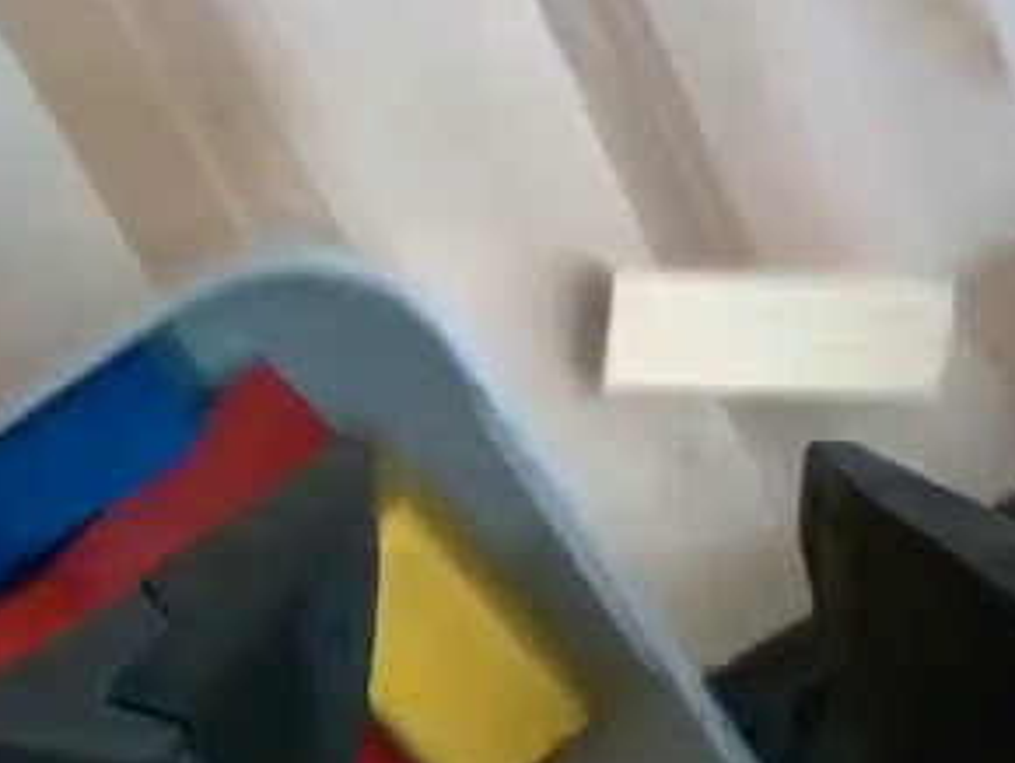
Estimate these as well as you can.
Q: Camera-to-tan block range, in cm?
A: Roughly 23.6 centimetres
Q: How wide is the tan block, so I know how far to open the claw, in cm?
A: Roughly 2.4 centimetres
Q: what depth is the white tray at
(in cm)
A: Roughly 24.2 centimetres
